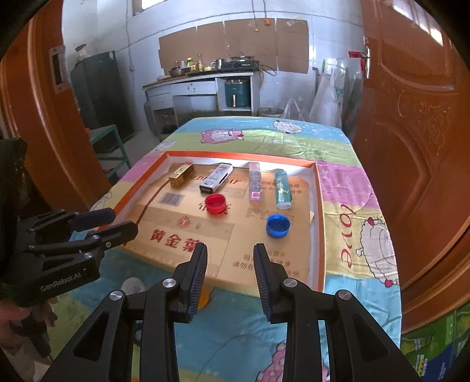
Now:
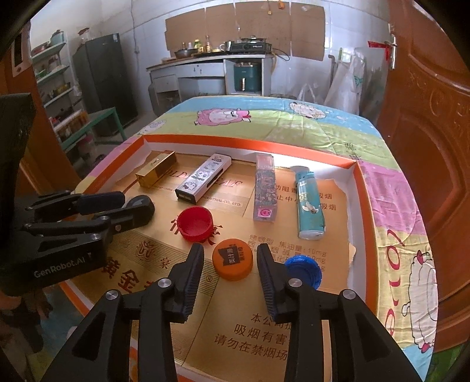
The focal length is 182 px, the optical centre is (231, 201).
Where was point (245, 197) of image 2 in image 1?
[243, 189]
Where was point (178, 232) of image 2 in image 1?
[204, 209]
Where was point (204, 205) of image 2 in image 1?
[219, 193]
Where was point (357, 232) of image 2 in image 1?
[314, 204]
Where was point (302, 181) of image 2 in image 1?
[279, 178]
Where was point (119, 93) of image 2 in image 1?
[115, 110]
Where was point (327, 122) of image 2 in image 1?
[302, 135]
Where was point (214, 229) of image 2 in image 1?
[226, 206]
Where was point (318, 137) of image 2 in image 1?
[293, 148]
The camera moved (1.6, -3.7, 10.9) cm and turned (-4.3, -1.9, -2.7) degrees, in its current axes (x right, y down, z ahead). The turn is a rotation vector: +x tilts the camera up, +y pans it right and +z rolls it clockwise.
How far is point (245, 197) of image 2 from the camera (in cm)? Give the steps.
In image 1: (243, 189)
Lens distortion: small
With the camera's turn undone = (243, 189) rotated by (4.3, 1.9, 2.7) degrees = (250, 176)
Shift in y = 176 − 197 = -21 px
Pixels from centre = 176 − 201 = -25 px
Depth = (focal length × move down − pixels from centre × move ahead) ÷ shift = (182 × (-3.7) − (-25) × 10.9) ÷ (-21) = (-673.4 − (-272.5)) ÷ (-21) = -400.9 ÷ (-21) = 19.1 cm
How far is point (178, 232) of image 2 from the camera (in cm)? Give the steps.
In image 1: (204, 209)
Lens distortion: small
With the camera's turn undone = (204, 209) rotated by (4.3, 1.9, 2.7) degrees = (210, 194)
Shift in y = 194 − 232 = -38 px
Pixels from centre = 194 − 201 = -7 px
Depth = (focal length × move down − pixels from centre × move ahead) ÷ shift = (182 × (-3.7) − (-7) × 10.9) ÷ (-38) = (-673.4 − (-76.3)) ÷ (-38) = -597.1 ÷ (-38) = 15.7 cm
